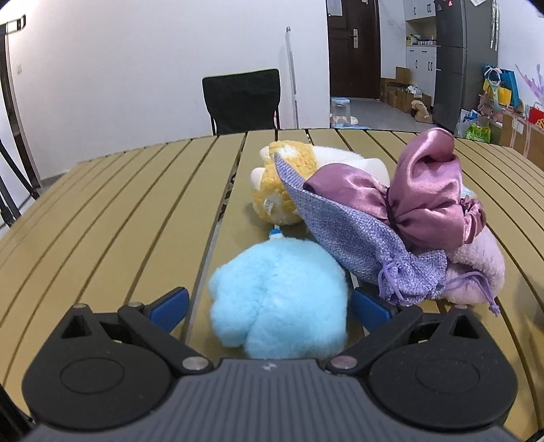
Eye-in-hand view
* **the blue plush located at (279, 299) range from camera (m):** 0.123
* **the slatted table located at (129, 218) camera distance (m):** 0.273
* **real distance the blue plush located at (279, 299) to the slatted table located at (129, 218) (m):** 0.235
* **camera-to-point at (199, 117) distance (m):** 1.573
* **the point at (295, 192) camera distance (m):** 0.145
